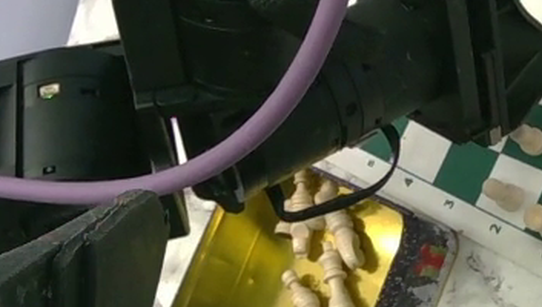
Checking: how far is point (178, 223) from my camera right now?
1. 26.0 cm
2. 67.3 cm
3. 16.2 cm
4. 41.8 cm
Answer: 1.
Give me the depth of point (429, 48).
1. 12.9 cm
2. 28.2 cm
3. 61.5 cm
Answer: 2.
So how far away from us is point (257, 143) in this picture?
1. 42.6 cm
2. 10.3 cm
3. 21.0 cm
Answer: 3.
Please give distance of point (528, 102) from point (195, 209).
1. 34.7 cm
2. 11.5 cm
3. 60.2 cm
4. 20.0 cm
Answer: 1.
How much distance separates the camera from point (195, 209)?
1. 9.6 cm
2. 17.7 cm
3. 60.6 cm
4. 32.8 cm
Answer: 3.
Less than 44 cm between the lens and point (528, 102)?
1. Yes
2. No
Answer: 1.
